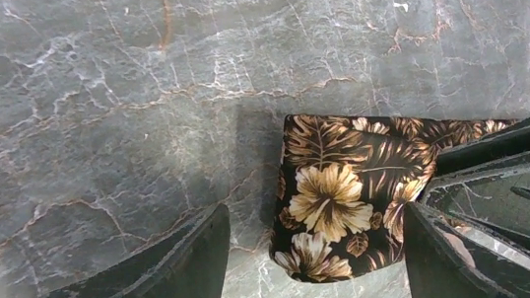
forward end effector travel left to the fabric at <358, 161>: 0.016 metres
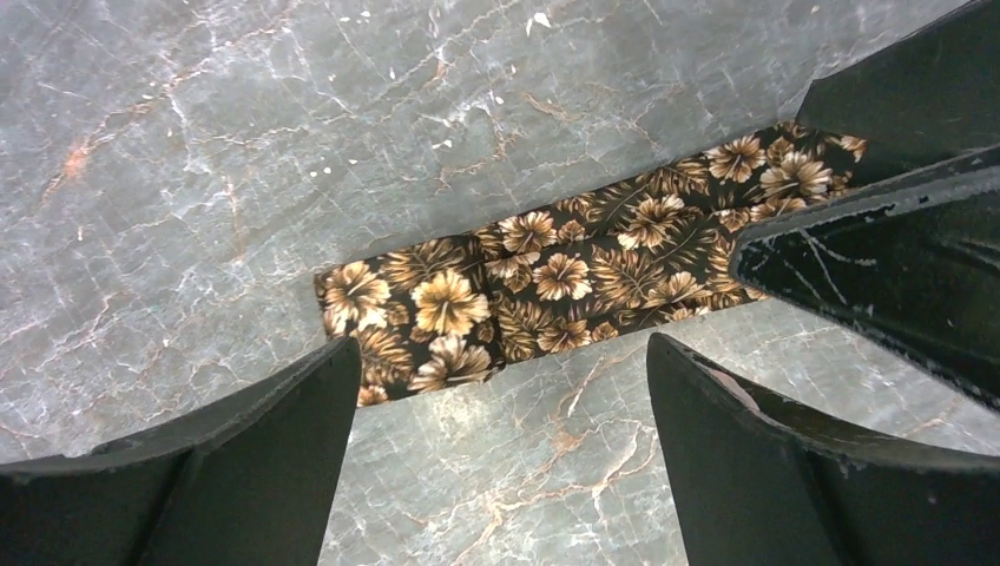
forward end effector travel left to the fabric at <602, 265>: 0.071 metres
